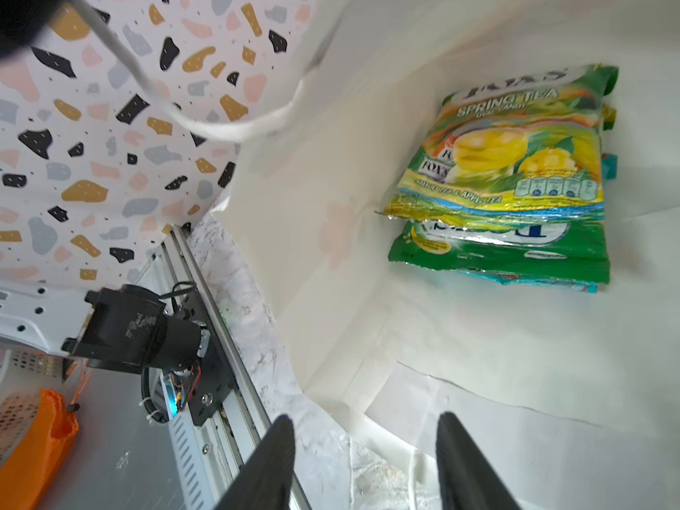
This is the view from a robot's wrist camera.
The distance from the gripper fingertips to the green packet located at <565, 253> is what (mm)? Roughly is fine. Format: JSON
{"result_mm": 160}

